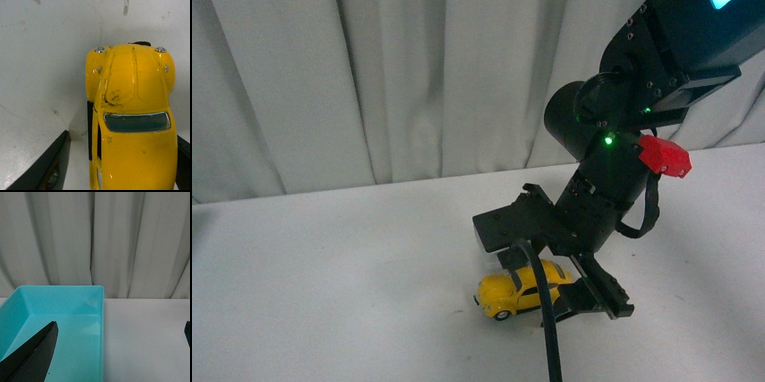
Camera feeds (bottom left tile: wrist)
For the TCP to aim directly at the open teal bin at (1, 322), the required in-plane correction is 252 millimeters left and 184 millimeters down.
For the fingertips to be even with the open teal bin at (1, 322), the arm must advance 205 millimeters.
